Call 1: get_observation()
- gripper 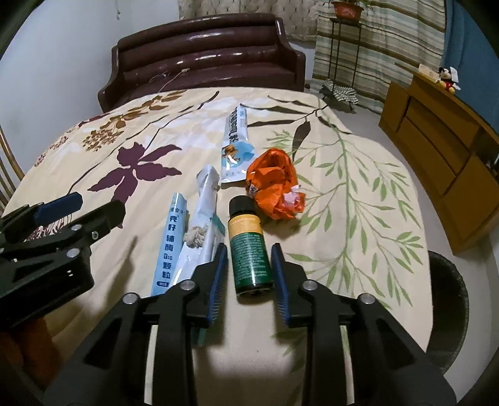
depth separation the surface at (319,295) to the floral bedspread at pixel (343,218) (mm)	77
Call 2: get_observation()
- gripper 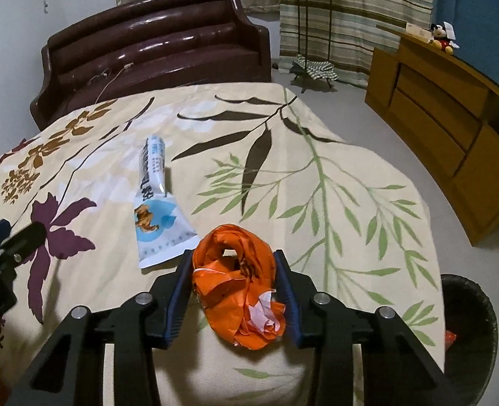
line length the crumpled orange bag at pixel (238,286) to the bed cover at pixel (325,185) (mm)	113
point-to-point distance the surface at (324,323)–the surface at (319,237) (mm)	80
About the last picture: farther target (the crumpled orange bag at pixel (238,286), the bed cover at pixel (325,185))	bed cover
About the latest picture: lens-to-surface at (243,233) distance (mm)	104
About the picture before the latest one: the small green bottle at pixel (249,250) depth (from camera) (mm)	113
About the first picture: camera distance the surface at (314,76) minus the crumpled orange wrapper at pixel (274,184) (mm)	1699
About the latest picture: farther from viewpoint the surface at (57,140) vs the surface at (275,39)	surface at (275,39)
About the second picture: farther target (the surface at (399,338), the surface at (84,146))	surface at (84,146)
